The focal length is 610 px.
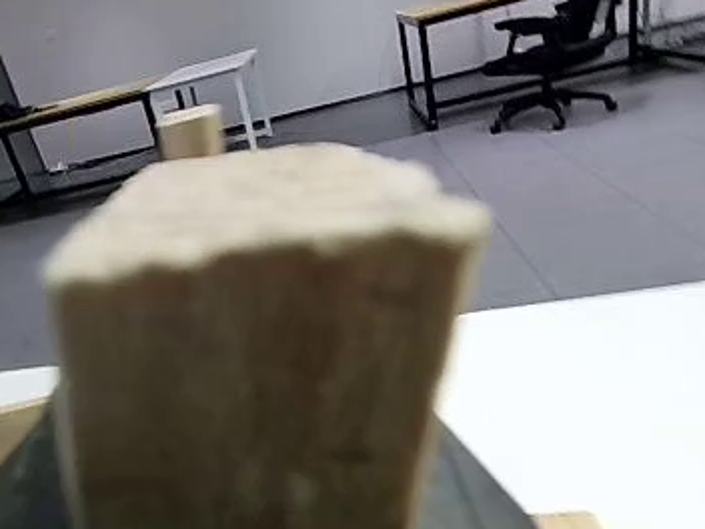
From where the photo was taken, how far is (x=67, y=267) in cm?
4.8

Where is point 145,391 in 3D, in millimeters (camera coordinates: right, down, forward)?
(-18, 11, 50)

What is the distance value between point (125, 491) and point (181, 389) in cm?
1.2

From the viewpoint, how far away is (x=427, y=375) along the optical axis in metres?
0.056

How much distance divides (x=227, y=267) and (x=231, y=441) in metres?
0.016

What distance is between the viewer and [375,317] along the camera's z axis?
5.2 centimetres

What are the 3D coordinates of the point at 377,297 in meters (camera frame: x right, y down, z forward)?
(0.002, 0.003, 0.052)

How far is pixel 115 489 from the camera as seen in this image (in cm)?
5.2

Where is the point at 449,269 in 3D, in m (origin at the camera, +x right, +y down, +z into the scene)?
(0.008, 0.000, 0.053)

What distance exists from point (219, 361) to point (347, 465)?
16 mm

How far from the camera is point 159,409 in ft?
0.166

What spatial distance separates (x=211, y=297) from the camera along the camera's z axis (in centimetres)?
4.9

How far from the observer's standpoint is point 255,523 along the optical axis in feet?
0.185

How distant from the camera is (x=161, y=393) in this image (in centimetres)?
5.0

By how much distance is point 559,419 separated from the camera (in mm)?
357
